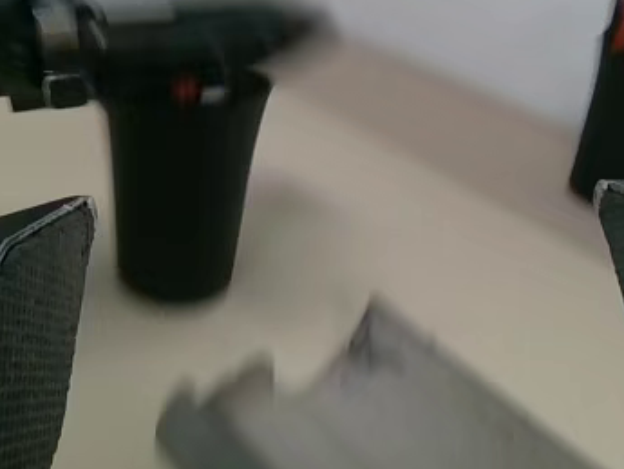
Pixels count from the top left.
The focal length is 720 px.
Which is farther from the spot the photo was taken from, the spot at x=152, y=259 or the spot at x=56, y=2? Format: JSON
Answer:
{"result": "spot at x=152, y=259"}
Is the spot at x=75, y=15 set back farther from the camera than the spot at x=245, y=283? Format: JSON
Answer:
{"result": false}
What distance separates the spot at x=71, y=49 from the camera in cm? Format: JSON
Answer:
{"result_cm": 21.9}
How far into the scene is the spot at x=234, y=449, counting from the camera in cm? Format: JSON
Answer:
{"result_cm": 24.2}
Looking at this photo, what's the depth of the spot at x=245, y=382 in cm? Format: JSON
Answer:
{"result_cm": 29.0}
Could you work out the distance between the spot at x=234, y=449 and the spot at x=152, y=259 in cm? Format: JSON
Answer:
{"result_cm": 12.3}
